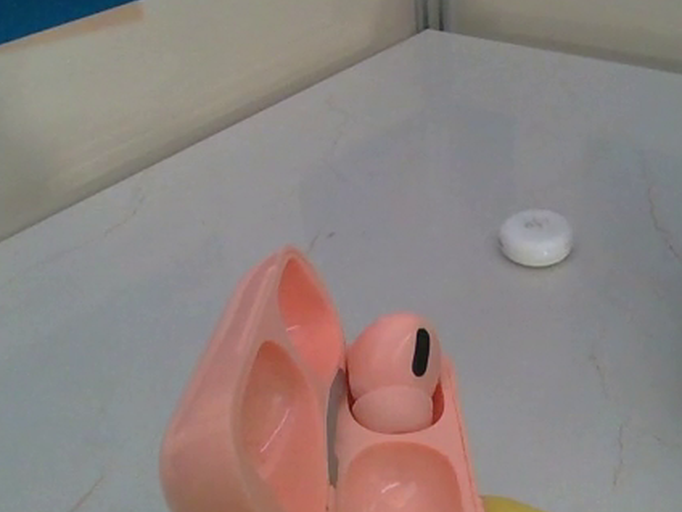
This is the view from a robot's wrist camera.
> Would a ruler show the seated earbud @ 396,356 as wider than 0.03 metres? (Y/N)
N
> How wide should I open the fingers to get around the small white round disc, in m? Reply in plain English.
Something like 0.047 metres.
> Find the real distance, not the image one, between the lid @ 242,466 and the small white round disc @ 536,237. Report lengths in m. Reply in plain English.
0.375 metres
